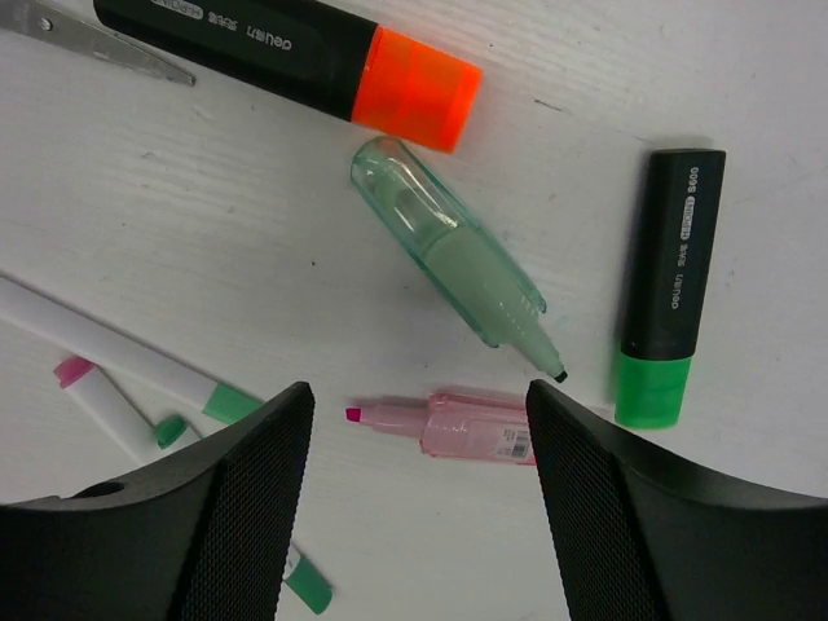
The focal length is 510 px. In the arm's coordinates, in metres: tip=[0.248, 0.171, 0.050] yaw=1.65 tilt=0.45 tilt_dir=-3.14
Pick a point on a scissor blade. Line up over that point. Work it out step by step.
Scissor blade: at (91, 39)
Where the gripper would land: (416, 316)
Error right in the picture ≈ -0.092 m
Error up in the picture ≈ 0.092 m
Picture right, in the arm's axes = (cos(yaw), sin(yaw)) = (cos(1.65), sin(1.65)) = (-0.079, 0.997)
Picture up, in the arm's axes = (-sin(yaw), cos(yaw)) = (-0.997, -0.079)
Move = error right × picture right + error up × picture up = -0.092 × (-0.079, 0.997) + 0.092 × (-0.997, -0.079) = (-0.084, -0.099) m
Goal = tip + move = (0.248, 0.171) + (-0.084, -0.099) = (0.164, 0.072) m
Length of the move = √((-0.084)² + (-0.099)²) = 0.130 m
Lined up already (within 0.02 m)? 0.130 ≥ 0.02, so no
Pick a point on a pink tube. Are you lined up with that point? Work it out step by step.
Pink tube: at (472, 424)
Where the gripper would land: (416, 316)
Error right in the picture ≈ 0.022 m
Error up in the picture ≈ -0.043 m
Picture right, in the arm's axes = (cos(yaw), sin(yaw)) = (cos(1.65), sin(1.65)) = (-0.079, 0.997)
Picture up, in the arm's axes = (-sin(yaw), cos(yaw)) = (-0.997, -0.079)
Move = error right × picture right + error up × picture up = 0.022 × (-0.079, 0.997) + (-0.043) × (-0.997, -0.079) = (0.041, 0.025) m
Goal = tip + move = (0.248, 0.171) + (0.041, 0.025) = (0.289, 0.196) m
Length of the move = √(0.041² + 0.025²) = 0.048 m
Lined up (within 0.02 m)? 0.048 ≥ 0.02, so no
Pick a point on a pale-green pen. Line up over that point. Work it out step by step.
Pale-green pen: at (453, 259)
Where the gripper would land: (416, 316)
Error right in the picture ≈ 0.012 m
Error up in the picture ≈ 0.026 m
Picture right, in the arm's axes = (cos(yaw), sin(yaw)) = (cos(1.65), sin(1.65)) = (-0.079, 0.997)
Picture up, in the arm's axes = (-sin(yaw), cos(yaw)) = (-0.997, -0.079)
Move = error right × picture right + error up × picture up = 0.012 × (-0.079, 0.997) + 0.026 × (-0.997, -0.079) = (-0.027, 0.010) m
Goal = tip + move = (0.248, 0.171) + (-0.027, 0.010) = (0.221, 0.181) m
Length of the move = √((-0.027)² + 0.010²) = 0.029 m
Lined up already (within 0.02 m)? 0.029 ≥ 0.02, so no
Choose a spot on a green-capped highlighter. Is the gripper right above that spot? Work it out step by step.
Green-capped highlighter: at (672, 298)
Where the gripper would land: (416, 316)
Error right in the picture ≈ 0.089 m
Error up in the picture ≈ 0.012 m
Picture right, in the arm's axes = (cos(yaw), sin(yaw)) = (cos(1.65), sin(1.65)) = (-0.079, 0.997)
Picture up, in the arm's axes = (-sin(yaw), cos(yaw)) = (-0.997, -0.079)
Move = error right × picture right + error up × picture up = 0.089 × (-0.079, 0.997) + 0.012 × (-0.997, -0.079) = (-0.019, 0.088) m
Goal = tip + move = (0.248, 0.171) + (-0.019, 0.088) = (0.229, 0.259) m
Length of the move = √((-0.019)² + 0.088²) = 0.090 m
Lined up (within 0.02 m)? 0.090 ≥ 0.02, so no
